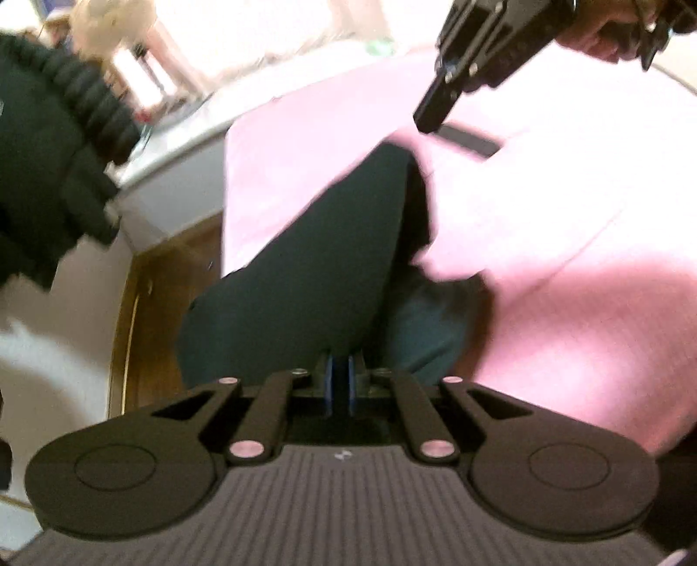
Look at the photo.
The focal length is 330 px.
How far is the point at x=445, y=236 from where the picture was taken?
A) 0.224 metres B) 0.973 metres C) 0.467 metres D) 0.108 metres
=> C)
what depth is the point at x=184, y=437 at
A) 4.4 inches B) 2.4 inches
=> B)
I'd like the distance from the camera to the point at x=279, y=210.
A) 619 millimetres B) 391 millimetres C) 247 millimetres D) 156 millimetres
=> A)
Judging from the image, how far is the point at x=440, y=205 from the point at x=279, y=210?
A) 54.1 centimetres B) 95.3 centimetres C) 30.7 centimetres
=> C)
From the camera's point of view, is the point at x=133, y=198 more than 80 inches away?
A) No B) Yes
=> A)
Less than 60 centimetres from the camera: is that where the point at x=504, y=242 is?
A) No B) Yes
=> B)
